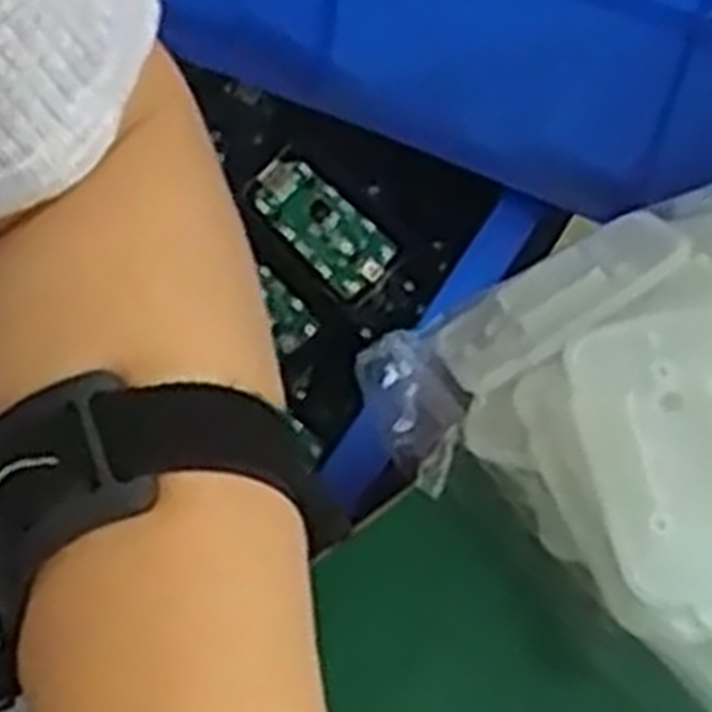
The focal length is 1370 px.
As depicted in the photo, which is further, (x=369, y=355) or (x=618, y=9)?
(x=618, y=9)

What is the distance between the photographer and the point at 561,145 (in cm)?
53.9

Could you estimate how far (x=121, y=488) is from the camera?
26.7 cm

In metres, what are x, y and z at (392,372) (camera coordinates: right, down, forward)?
(0.010, 0.004, 0.363)

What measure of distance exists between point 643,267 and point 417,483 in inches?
3.12

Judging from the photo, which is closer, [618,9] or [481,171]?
[618,9]

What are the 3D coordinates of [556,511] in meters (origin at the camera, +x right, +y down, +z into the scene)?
(0.047, 0.036, 0.332)

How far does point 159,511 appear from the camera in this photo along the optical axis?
10.48 inches

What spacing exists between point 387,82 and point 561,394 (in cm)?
25.5

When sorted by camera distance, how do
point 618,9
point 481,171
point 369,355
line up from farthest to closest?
point 481,171 → point 618,9 → point 369,355

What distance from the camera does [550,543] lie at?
0.33 metres

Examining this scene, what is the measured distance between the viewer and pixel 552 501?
332mm

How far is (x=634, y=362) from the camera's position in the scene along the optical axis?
1.078ft

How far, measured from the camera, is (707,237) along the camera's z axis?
13.81 inches

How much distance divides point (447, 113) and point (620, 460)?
262 millimetres

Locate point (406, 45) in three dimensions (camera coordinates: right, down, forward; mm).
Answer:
(20, -123, 538)

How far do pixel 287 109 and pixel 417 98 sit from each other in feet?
0.20

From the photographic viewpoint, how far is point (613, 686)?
310 millimetres

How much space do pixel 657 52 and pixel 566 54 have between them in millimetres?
37

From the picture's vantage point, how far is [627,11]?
474 millimetres

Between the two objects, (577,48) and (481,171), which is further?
(481,171)

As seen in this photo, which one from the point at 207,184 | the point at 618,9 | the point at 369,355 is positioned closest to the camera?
the point at 207,184

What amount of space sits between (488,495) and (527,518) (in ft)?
0.04
